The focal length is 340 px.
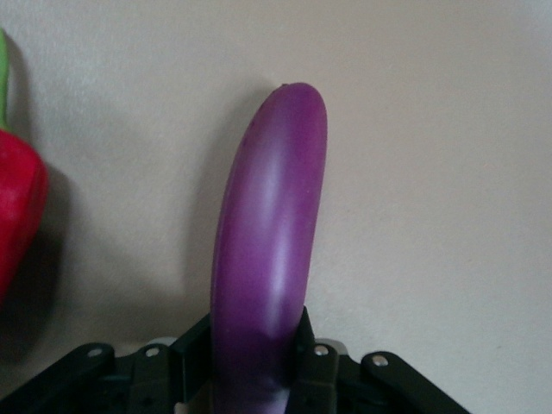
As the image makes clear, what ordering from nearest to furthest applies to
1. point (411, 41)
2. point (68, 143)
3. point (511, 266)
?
1. point (68, 143)
2. point (411, 41)
3. point (511, 266)

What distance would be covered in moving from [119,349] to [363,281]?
4.70 inches

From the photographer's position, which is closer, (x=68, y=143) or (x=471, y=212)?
(x=68, y=143)

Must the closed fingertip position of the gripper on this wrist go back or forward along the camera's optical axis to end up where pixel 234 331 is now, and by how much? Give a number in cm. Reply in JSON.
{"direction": "back", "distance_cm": 4.9}

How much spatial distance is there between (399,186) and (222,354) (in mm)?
127

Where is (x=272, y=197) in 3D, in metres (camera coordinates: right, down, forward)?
(-0.002, -0.004, 0.114)

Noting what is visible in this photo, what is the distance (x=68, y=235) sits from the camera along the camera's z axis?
0.132m

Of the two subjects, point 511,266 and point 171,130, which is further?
point 511,266

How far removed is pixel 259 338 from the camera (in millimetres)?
115

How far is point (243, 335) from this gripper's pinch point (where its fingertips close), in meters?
0.053

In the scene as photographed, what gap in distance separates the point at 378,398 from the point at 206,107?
13.1 centimetres

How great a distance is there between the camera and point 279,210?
11.4 cm

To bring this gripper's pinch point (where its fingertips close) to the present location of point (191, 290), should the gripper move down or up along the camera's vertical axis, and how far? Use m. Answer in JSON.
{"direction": "up", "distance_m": 0.027}

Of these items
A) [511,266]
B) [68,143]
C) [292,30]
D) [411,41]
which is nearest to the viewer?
[68,143]

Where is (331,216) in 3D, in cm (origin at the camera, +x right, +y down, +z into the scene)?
(2.7, 0.3, 17.1)

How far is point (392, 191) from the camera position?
0.183m

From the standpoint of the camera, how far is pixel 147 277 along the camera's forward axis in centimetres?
14.2

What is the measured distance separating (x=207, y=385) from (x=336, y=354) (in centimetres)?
6.5

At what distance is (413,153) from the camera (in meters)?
0.188

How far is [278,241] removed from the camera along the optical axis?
0.375ft

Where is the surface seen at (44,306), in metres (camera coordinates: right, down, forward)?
(-0.091, 0.037, 0.128)

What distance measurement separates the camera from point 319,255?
0.553ft

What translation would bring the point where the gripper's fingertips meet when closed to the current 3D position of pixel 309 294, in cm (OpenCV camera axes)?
(2.6, -2.0, 0.2)

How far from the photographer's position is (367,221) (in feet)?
0.583

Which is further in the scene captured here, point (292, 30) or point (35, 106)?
point (292, 30)

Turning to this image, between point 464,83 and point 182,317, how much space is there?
20.5 cm

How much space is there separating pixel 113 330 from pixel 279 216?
3.40 inches
